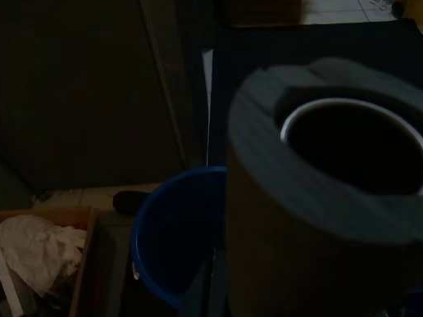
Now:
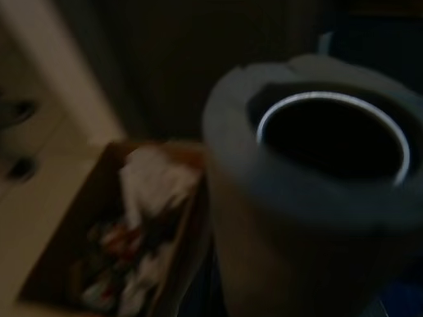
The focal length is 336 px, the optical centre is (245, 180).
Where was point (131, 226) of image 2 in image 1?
[12, 316]
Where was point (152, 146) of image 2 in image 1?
[25, 212]
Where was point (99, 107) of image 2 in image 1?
out of view
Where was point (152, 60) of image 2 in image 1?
[3, 112]
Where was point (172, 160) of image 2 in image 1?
[55, 223]
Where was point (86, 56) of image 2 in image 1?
out of view
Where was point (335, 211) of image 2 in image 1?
on the gripper
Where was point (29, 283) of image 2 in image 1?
out of view
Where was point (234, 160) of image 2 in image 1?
moved
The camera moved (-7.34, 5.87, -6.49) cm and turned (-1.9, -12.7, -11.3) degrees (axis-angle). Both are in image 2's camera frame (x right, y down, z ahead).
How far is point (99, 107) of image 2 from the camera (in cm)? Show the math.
Match in image 1: out of view, so can't triangulate
Depth ≈ 92.9 cm
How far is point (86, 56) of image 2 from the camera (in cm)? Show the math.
Match in image 1: out of view, so can't triangulate
Depth ≈ 83.0 cm
